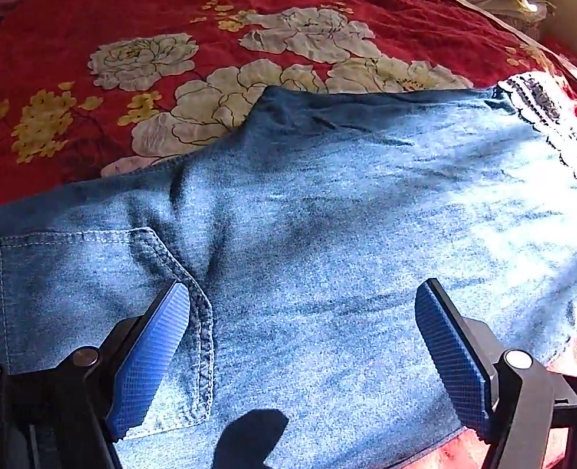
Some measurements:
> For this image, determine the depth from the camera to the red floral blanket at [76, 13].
~41.4 centimetres
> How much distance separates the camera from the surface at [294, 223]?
~18.5 centimetres
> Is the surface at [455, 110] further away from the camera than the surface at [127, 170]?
yep
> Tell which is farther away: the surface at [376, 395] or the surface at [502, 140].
the surface at [502, 140]
